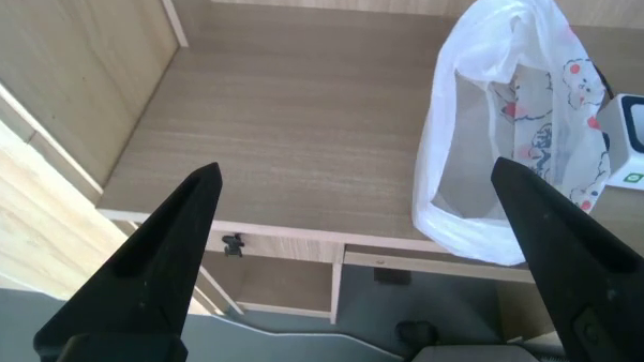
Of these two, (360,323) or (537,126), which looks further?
(360,323)

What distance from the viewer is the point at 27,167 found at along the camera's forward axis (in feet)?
1.233

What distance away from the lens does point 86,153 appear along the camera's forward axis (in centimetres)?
41.1

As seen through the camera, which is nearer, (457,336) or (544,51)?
(544,51)

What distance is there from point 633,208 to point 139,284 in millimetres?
574

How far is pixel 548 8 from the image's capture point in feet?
1.432

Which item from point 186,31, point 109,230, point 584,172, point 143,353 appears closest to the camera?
point 143,353

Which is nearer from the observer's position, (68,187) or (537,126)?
(68,187)

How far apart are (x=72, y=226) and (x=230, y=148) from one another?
0.874ft

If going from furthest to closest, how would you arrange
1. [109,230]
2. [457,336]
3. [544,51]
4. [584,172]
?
[457,336]
[109,230]
[544,51]
[584,172]

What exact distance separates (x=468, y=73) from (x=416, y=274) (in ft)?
2.469

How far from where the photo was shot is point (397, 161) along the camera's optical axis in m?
0.474

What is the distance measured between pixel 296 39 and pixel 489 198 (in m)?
0.414

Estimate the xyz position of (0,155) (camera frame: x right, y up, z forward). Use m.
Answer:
(-0.337, 0.026, 0.360)

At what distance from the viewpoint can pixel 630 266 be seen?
8.0 centimetres

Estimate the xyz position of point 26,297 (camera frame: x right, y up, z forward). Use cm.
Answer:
(-96.0, -37.8, 111.0)

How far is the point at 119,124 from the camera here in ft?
1.520

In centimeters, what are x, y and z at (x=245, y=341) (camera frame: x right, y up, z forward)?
(-22.0, -46.3, 99.7)

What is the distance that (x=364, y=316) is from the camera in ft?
3.401

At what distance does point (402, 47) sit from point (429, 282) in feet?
2.496

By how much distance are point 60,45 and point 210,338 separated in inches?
34.59

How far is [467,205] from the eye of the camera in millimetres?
438

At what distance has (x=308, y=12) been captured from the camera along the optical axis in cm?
66.4
